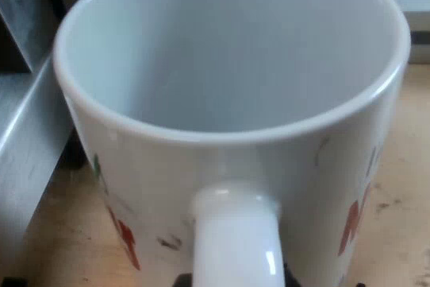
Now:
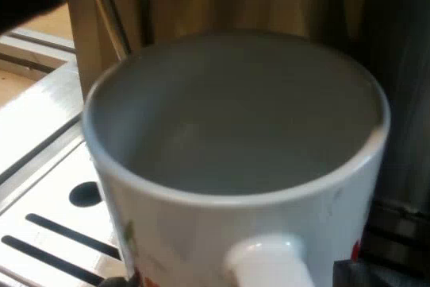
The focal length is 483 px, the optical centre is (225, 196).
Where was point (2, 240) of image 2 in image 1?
out of view
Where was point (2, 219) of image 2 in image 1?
out of view
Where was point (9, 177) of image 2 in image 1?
out of view
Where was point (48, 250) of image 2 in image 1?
out of view
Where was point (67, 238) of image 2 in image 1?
out of view
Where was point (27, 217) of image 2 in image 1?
out of view
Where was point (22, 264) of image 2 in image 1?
out of view
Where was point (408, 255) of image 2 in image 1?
out of view
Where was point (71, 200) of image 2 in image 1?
out of view
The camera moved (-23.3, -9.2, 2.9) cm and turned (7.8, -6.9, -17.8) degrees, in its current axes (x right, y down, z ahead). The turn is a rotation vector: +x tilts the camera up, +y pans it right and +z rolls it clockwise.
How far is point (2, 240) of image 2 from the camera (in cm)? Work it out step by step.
Same point in image 1: out of view, so can't triangulate
Depth by eye: about 23.1 cm
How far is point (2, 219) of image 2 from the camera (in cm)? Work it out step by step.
Same point in image 1: out of view, so can't triangulate
Depth by eye: about 24.1 cm
